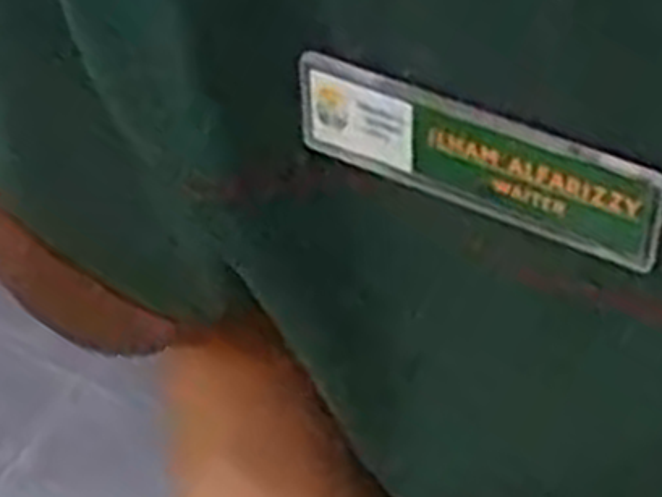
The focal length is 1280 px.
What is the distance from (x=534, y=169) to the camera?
0.26 m

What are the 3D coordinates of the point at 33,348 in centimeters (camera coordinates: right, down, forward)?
(-42.6, 14.6, 192.9)

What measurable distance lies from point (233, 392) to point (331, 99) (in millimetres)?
137

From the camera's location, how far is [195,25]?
28.7 cm

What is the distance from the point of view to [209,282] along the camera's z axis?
1.226ft

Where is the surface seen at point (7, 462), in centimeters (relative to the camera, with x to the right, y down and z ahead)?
(-41.7, 27.9, 173.7)

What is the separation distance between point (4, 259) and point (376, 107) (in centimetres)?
17.2

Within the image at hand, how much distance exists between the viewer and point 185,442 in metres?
0.40

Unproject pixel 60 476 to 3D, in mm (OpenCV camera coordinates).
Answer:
(-344, 295, 1705)

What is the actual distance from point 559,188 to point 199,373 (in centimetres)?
17.2

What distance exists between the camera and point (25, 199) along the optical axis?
0.39 metres

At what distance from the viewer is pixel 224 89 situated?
29.2cm

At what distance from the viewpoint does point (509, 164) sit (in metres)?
0.26

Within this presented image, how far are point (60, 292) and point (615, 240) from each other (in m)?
0.20

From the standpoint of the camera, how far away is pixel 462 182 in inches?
10.73

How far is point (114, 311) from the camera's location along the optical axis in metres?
0.40
